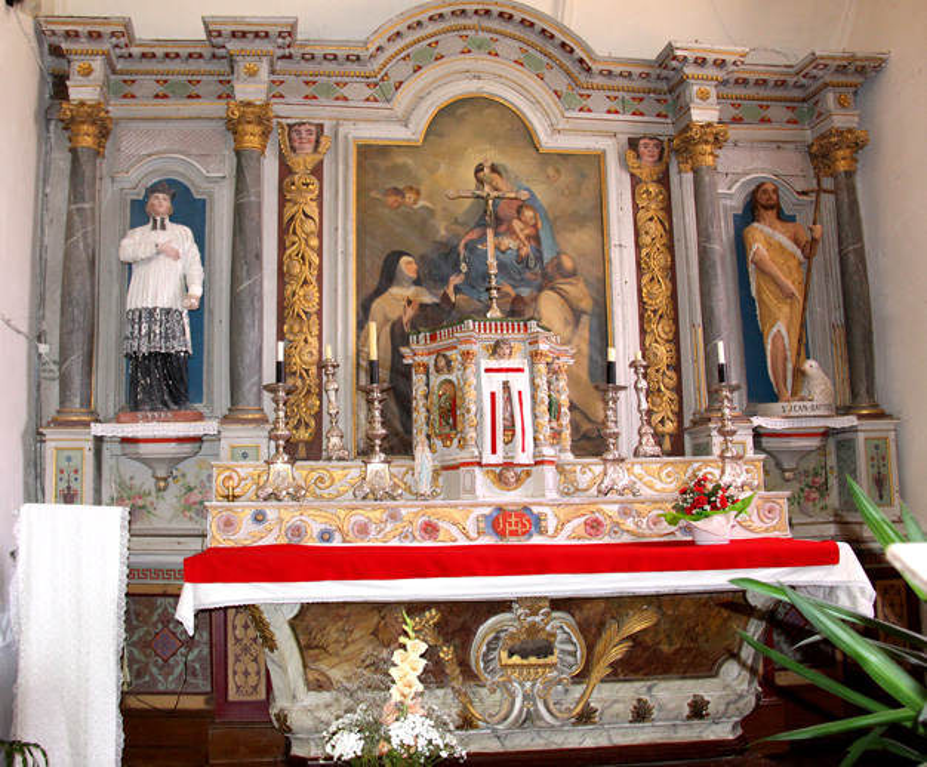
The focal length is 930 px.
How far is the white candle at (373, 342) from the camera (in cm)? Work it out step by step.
Endpoints: (372, 321), (373, 363)
Physical span: about 27.2 cm
Apparent span = sqrt((373 - 372)^2 + (363 - 321)^2) = 42 px
Depth = focal length * physical span / apparent span = 930 * 27.2 / 42 = 602.3 cm
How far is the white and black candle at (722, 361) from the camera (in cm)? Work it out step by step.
Endpoints: (721, 339), (722, 383)
Physical span: about 30.5 cm
Apparent span = sqrt((722 - 721)^2 + (383 - 339)^2) = 44 px
Depth = focal length * physical span / apparent span = 930 * 30.5 / 44 = 644.7 cm
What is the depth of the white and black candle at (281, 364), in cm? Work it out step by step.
Endpoints: (280, 339), (280, 383)
Physical span: about 29.0 cm
Apparent span = 383 - 339 = 44 px
Depth = focal length * physical span / apparent span = 930 * 29.0 / 44 = 613.0 cm
